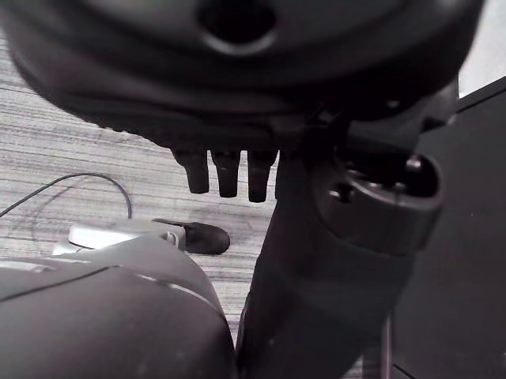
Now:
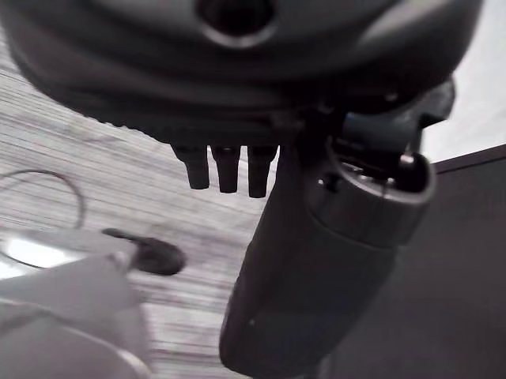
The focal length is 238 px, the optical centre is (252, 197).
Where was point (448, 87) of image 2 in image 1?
on the gripper
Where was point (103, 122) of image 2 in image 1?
on the gripper
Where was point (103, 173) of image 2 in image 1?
moved
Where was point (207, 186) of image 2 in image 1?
on the gripper
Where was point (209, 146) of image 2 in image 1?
on the gripper
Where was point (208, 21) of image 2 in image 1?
on the gripper
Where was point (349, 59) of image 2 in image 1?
on the gripper
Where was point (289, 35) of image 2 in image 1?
on the gripper
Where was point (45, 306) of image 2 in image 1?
out of view
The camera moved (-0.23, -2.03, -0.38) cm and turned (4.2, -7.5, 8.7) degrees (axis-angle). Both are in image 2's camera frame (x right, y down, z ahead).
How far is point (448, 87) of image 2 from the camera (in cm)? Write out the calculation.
Match in image 1: it moves with the camera, so can't triangulate
Depth ≈ 5.9 cm
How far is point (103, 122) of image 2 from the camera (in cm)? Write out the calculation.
Match in image 1: it moves with the camera, so can't triangulate
Depth ≈ 5.3 cm
